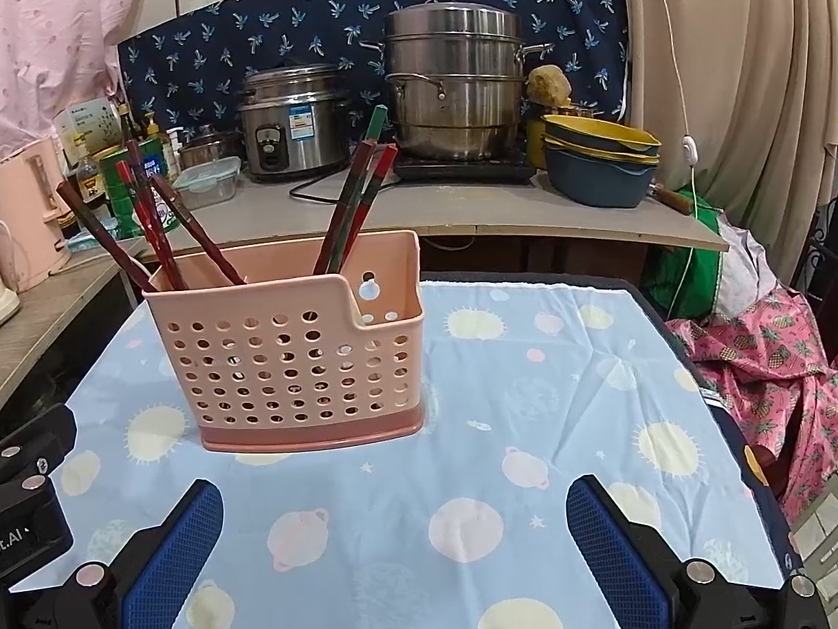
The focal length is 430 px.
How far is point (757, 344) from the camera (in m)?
0.634
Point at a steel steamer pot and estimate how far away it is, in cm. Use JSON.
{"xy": [451, 56], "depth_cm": 61.4}
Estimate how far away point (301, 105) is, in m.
0.754
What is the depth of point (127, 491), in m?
0.287
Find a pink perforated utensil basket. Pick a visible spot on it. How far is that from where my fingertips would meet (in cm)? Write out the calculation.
Where the fingertips would meet: at (398, 482), depth ≈ 12.9 cm
Pink perforated utensil basket: at (291, 360), depth ≈ 27.5 cm
Ahead = object depth - fingertip depth = 27.5 - 12.9 = 14.6 cm
Right of the fingertips ≈ -7.0 cm
Down from the fingertips ≈ -4.0 cm
Total distance = sqrt(ahead^2 + right^2 + down^2) = sqrt(14.6^2 + (-7.0)^2 + (-4.0)^2) = 16.7 cm
